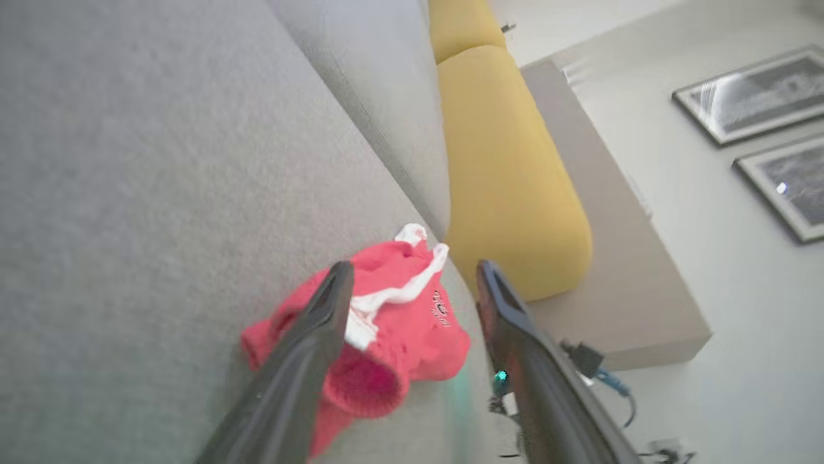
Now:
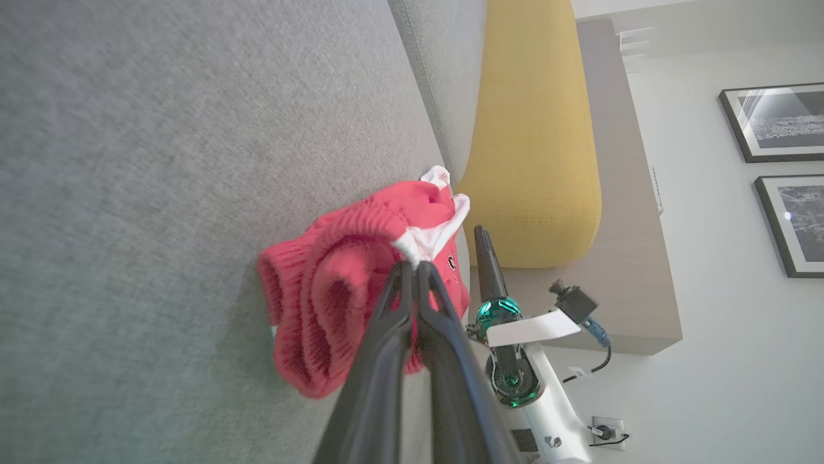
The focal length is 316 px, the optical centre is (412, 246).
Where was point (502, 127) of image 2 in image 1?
[475, 175]
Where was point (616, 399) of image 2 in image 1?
[670, 417]
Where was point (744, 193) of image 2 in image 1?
[726, 178]
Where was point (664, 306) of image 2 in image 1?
[683, 306]
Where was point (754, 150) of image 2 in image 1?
[722, 136]
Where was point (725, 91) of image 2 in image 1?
[676, 92]
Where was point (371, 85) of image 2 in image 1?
[328, 173]
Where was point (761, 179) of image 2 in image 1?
[737, 161]
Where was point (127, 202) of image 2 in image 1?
[126, 310]
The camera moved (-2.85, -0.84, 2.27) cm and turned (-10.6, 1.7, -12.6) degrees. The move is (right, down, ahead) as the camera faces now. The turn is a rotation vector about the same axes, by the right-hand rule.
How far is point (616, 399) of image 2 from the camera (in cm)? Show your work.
Same point in image 1: (670, 417)
Lens distortion: too large to triangulate
Depth by eye: about 97.7 cm
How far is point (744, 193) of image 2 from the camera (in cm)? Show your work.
Same point in image 1: (726, 178)
Lens distortion: too large to triangulate
Depth by eye: about 117.0 cm
